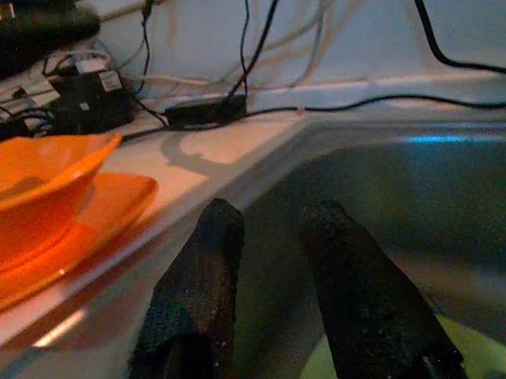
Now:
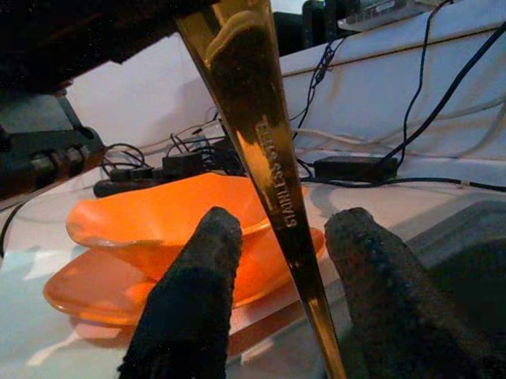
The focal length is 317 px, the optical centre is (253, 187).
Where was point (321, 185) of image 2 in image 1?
[175, 132]
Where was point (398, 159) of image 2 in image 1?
[243, 95]
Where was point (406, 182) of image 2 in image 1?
[254, 116]
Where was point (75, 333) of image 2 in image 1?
out of view
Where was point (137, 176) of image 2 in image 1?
out of view
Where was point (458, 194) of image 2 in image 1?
[297, 120]
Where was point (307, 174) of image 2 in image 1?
[162, 124]
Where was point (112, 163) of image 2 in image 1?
out of view
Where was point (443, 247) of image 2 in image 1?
[275, 171]
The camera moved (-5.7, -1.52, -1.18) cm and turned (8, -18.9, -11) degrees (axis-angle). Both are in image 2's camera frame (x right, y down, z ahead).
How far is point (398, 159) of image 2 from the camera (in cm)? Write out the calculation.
Same point in image 1: (243, 95)
Lens distortion: small
With the camera's turn undone = (243, 95) rotated by (-8, 18.9, 11) degrees = (363, 148)
Parallax in x = 363 − 398 = -35 px
Pixels from centre = 363 − 253 = 110 px
Depth = (focal length × move right − pixels from centre × move ahead) / parallax = (317 × (-5.7) − 110 × (-1.18)) / (-35) = (-1806.9 − (-129.8)) / (-35) = -1677.1 / (-35) = 47.9 cm
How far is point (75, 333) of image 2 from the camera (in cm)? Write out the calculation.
Same point in image 1: out of view, so can't triangulate
Estimated depth ≈ 22.0 cm
